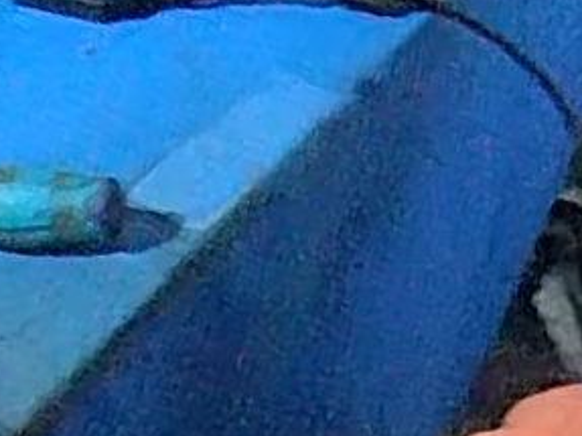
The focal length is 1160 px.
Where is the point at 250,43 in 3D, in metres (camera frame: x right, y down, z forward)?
(-0.021, -0.091, 0.600)

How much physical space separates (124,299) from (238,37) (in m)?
0.197

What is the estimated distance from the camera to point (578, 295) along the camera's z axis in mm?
1078

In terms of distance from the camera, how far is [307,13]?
0.594 metres

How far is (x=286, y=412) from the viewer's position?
67.4cm

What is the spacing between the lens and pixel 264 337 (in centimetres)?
66.3

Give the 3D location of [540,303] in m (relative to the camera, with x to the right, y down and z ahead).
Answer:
(0.234, 0.080, 1.080)

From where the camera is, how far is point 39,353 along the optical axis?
0.425 meters

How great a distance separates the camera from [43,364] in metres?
0.422

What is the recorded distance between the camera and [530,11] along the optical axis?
0.907m

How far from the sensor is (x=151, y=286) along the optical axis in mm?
455

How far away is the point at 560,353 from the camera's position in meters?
1.078

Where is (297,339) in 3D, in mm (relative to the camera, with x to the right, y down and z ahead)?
(4, 70, 666)
